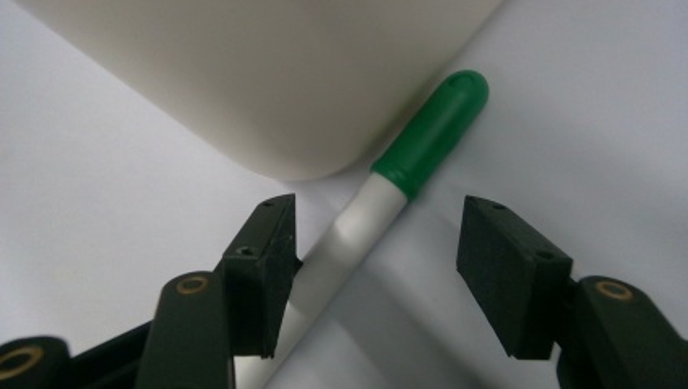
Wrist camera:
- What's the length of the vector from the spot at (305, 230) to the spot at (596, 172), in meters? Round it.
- Best guess: 0.09 meters.
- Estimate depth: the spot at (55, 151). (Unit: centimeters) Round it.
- About 16 centimeters from the camera.
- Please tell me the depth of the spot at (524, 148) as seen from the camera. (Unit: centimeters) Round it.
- It's about 11 centimeters away.
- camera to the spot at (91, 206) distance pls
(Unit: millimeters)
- That's 147 millimeters.
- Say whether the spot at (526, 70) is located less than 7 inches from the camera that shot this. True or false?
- True
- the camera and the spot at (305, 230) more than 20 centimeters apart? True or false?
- False
